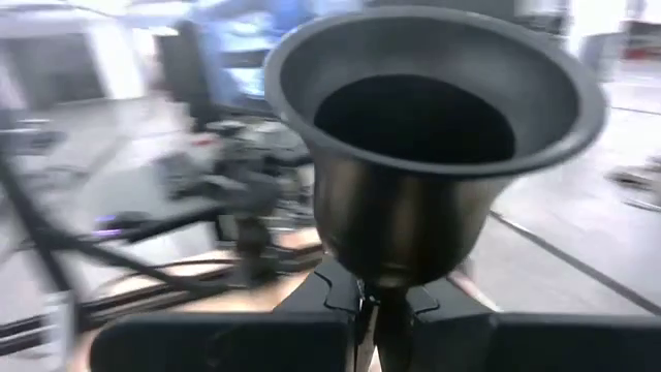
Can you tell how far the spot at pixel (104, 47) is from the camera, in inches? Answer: 165.1 in
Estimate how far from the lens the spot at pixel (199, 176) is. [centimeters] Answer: 113.1 cm
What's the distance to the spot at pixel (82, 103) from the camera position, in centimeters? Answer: 434.8 cm
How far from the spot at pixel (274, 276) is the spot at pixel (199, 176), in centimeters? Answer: 54.2 cm
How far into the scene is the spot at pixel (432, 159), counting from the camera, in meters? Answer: 0.084 m
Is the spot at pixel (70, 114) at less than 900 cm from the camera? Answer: Yes
